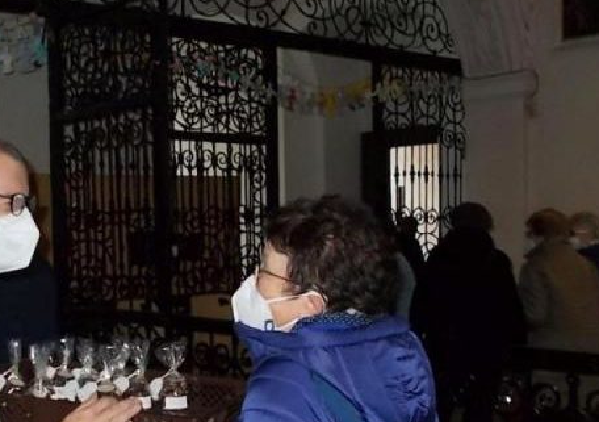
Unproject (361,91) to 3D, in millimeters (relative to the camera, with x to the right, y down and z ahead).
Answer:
(511, -995, 8133)

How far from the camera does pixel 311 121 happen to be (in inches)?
472

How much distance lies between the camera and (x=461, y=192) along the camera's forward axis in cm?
944

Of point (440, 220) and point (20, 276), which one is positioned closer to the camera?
point (20, 276)

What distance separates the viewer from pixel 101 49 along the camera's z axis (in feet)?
18.8

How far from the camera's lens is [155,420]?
2.60 meters

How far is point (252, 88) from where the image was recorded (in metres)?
6.70

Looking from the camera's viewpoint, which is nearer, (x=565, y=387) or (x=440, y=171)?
(x=565, y=387)

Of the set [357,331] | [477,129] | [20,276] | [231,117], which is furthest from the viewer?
[477,129]

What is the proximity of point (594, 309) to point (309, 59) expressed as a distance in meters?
6.46

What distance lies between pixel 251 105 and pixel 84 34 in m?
2.00

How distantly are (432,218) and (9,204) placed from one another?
25.0 ft

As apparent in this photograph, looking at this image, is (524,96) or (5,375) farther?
(524,96)

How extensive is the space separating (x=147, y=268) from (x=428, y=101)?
15.0 feet

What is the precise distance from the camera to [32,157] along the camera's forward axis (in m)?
8.03

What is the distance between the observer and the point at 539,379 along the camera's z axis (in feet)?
22.4

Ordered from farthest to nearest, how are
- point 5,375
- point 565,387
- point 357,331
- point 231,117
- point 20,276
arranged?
1. point 231,117
2. point 565,387
3. point 20,276
4. point 5,375
5. point 357,331

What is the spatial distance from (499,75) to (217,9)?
289cm

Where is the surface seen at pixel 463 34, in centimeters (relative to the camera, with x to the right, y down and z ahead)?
(144, -156, 880)

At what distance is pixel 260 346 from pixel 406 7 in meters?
7.54

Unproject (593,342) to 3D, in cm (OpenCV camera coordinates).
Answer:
(172, 78, 571)

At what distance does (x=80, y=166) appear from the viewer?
5940 millimetres

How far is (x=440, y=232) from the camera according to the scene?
950 cm
